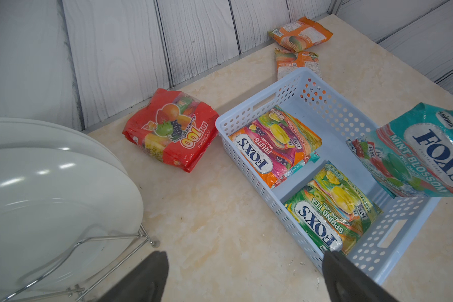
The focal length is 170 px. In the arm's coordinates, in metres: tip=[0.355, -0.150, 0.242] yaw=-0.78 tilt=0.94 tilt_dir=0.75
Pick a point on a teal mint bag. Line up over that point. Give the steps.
Teal mint bag: at (432, 156)
Going straight down, the gripper lands at: (234, 252)
Error right in the image ≈ 0.235 m
Error up in the image ≈ 0.095 m
Image right, in the arm's axes = (cos(yaw), sin(yaw)) = (cos(-0.78), sin(-0.78)) = (0.711, -0.703)
Image up, in the arm's axes = (-sin(yaw), cos(yaw)) = (0.703, 0.711)
Move = error right × image right + error up × image up = 0.235 × (0.711, -0.703) + 0.095 × (0.703, 0.711) = (0.234, -0.098) m
Target = tip + move = (0.355, -0.150) + (0.234, -0.098) = (0.589, -0.248) m
Length of the move = √(0.234² + (-0.098)²) = 0.254 m
Lined up before the move (within 0.02 m)? 0.254 ≥ 0.02, so no
